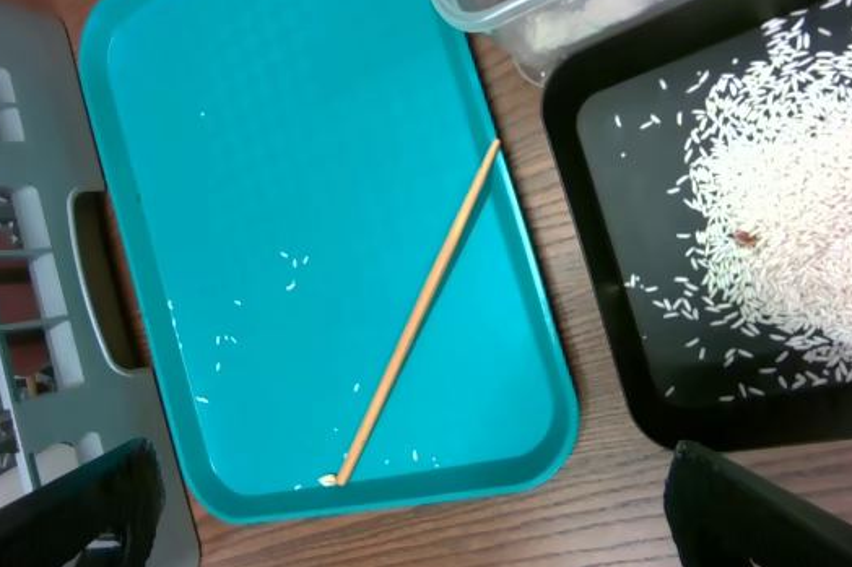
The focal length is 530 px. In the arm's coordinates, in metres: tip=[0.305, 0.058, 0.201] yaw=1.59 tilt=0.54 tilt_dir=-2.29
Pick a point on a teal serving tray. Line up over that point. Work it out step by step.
Teal serving tray: at (291, 121)
Spot straight below the gripper: (570, 314)
Error right in the picture ≈ -0.182 m
Error up in the picture ≈ 0.118 m
Picture right, in the arm's axes = (cos(yaw), sin(yaw)) = (cos(1.59), sin(1.59)) = (-0.019, 1.000)
Picture up, in the arm's axes = (-sin(yaw), cos(yaw)) = (-1.000, -0.019)
Move = error right × picture right + error up × picture up = -0.182 × (-0.019, 1.000) + 0.118 × (-1.000, -0.019) = (-0.115, -0.184) m
Goal = tip + move = (0.305, 0.058) + (-0.115, -0.184) = (0.190, -0.126) m
Length of the move = √((-0.115)² + (-0.184)²) = 0.217 m
Lined up to begin with (within 0.02 m)? 0.217 ≥ 0.02, so no
